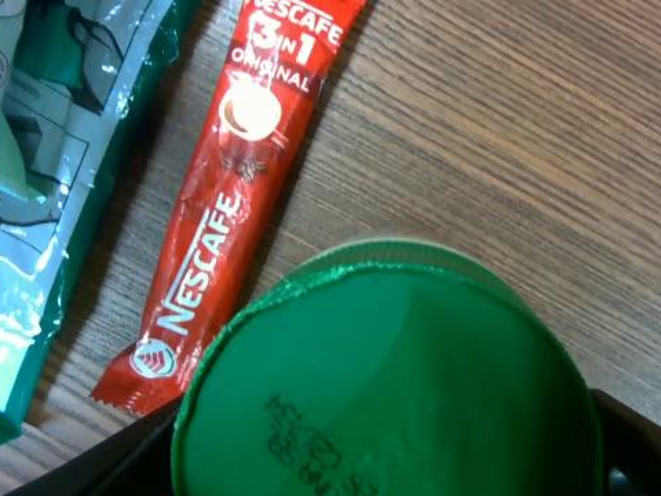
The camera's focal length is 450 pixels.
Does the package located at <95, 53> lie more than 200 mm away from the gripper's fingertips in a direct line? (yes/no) No
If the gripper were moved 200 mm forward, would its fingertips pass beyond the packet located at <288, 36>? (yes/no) Yes
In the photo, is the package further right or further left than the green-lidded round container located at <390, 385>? left
